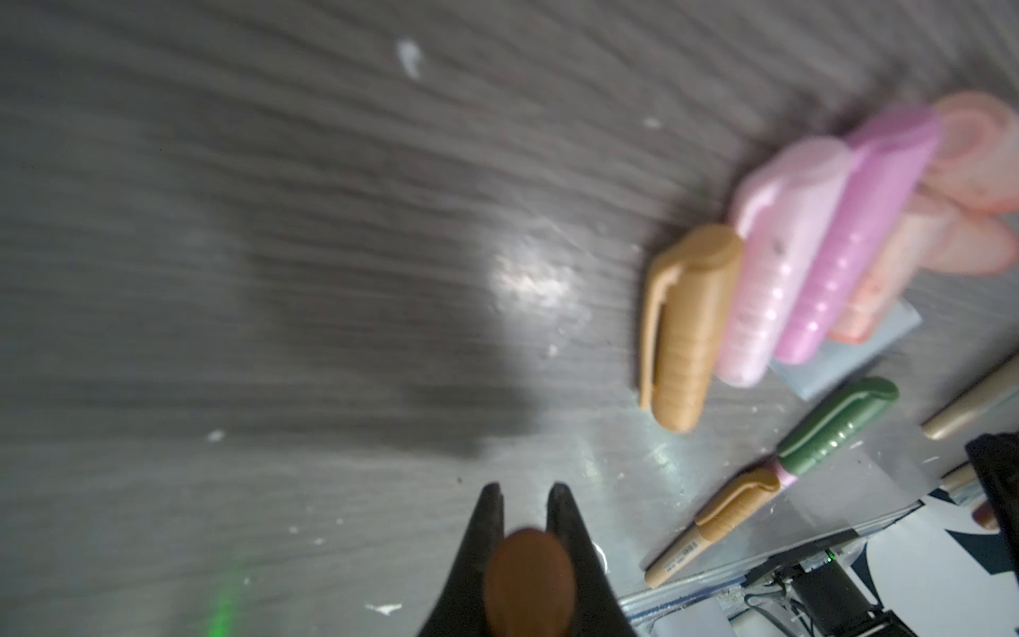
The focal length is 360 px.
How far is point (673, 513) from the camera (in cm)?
19.5
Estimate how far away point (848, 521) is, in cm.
43.8
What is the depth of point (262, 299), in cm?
5.5
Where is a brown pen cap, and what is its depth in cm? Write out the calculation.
Position in the image: (529, 579)
Endpoints: (484, 582), (575, 582)
Size in pixels = 575 − 484 = 91 px
True size ≈ 1.5 cm
Depth = focal length × true size ÷ size in pixels = 360 × 1.5 ÷ 91 = 5.9 cm
